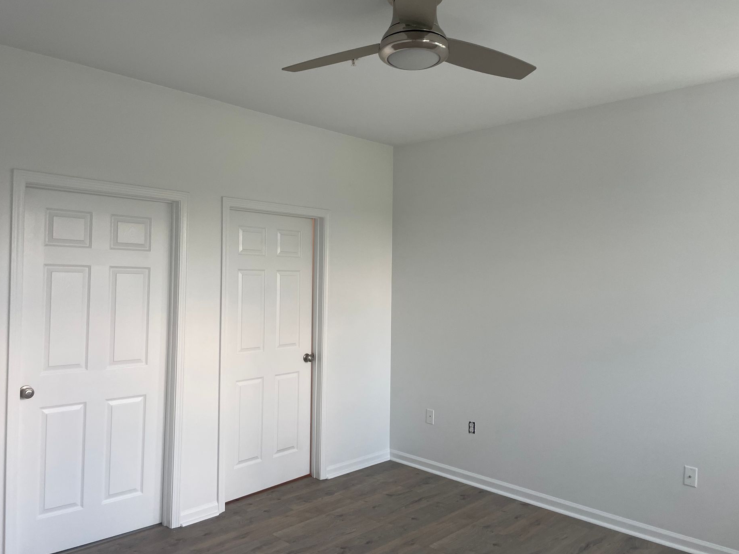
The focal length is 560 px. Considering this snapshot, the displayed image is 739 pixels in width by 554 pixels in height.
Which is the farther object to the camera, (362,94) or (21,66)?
(362,94)

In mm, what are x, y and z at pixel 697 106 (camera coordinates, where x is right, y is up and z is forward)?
(1845, 961, 3133)

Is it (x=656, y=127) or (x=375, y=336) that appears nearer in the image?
(x=656, y=127)

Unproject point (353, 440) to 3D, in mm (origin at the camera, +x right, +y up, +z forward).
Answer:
(-129, -1290, 4364)

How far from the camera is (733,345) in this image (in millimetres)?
3002

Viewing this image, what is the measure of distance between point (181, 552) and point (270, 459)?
102cm

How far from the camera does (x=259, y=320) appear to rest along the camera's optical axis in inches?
153

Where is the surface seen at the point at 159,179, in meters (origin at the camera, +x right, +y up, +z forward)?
(-1.23, 0.57, 3.24)

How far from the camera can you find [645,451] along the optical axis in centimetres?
328

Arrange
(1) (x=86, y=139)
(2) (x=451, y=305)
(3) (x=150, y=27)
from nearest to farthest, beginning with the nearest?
(3) (x=150, y=27), (1) (x=86, y=139), (2) (x=451, y=305)

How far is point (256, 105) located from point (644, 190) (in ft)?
8.05

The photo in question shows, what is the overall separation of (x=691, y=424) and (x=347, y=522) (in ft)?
6.83

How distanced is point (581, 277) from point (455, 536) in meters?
1.77

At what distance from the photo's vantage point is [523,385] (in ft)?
12.6

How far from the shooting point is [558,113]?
12.1 ft

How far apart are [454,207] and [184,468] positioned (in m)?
2.61

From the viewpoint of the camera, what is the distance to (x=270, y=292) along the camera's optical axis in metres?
3.95

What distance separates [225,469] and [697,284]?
306 cm

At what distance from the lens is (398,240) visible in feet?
15.3

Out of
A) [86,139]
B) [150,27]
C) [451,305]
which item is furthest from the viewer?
[451,305]

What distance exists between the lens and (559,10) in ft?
7.52

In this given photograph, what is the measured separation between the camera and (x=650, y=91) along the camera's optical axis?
3.24m
